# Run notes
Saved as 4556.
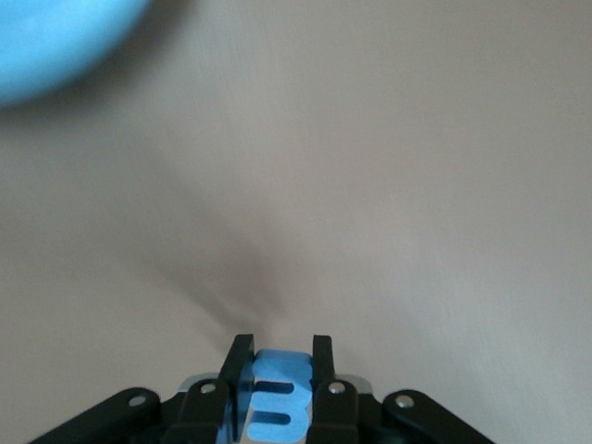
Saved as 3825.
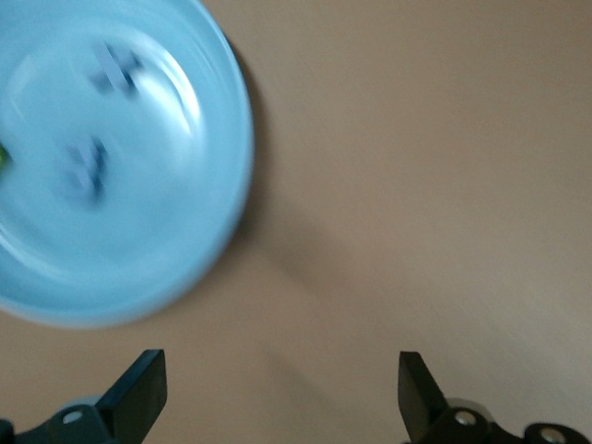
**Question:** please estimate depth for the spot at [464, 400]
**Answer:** 0.225 m.

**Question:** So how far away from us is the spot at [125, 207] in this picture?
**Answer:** 0.229 m.

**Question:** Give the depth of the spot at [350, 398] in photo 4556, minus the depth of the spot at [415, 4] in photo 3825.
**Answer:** -0.099 m.

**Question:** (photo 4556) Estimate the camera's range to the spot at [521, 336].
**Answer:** 0.205 m.

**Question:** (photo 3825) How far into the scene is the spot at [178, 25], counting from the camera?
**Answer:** 0.209 m.

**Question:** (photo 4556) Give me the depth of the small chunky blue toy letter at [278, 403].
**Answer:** 0.145 m.

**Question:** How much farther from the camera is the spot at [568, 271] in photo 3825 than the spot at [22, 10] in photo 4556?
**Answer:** 0.038 m.

